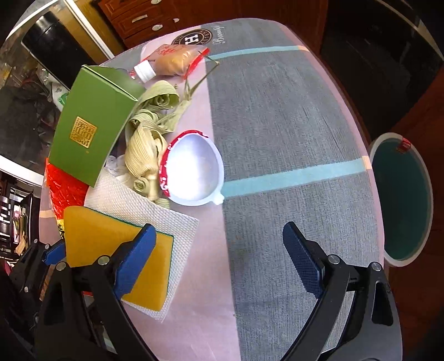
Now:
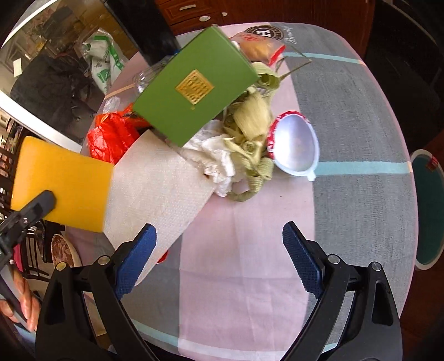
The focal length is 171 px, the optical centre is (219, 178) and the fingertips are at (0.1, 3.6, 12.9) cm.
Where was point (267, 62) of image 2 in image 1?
[181, 74]
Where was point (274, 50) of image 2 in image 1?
[193, 57]
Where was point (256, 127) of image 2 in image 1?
[140, 163]
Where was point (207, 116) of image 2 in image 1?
[102, 156]
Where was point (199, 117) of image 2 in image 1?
[95, 159]
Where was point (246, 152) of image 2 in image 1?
[137, 190]
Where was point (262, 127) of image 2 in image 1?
[147, 162]
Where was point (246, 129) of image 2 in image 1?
[131, 167]
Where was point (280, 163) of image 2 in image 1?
[175, 196]
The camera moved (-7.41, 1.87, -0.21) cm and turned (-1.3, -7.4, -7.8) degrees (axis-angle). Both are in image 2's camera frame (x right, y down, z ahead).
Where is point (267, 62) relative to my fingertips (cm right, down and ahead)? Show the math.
Match in image 1: (181, 74)
Lens distortion: too large to triangulate
Depth by eye ≈ 20.3 cm
Right of the camera ≈ 7.0 cm
Down from the camera ≈ -17.3 cm
From the fingertips = (right, down, depth) − fingertips = (7.0, -17.3, 20.3) − (0.1, 3.6, 12.9) = (6.9, -20.9, 7.4) cm
Would the fingertips close on that exact spot? no
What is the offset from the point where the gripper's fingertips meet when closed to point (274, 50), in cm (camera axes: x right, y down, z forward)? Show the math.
Match in image 1: (193, 57)
Lens distortion: too large to triangulate
Depth by eye ≈ 20.5 cm
Right of the camera ≈ 8.8 cm
Down from the camera ≈ -20.6 cm
From the fingertips = (right, down, depth) − fingertips = (8.8, -20.6, 20.5) − (0.1, 3.6, 12.9) = (8.7, -24.2, 7.6) cm
Would the fingertips close on that exact spot? no
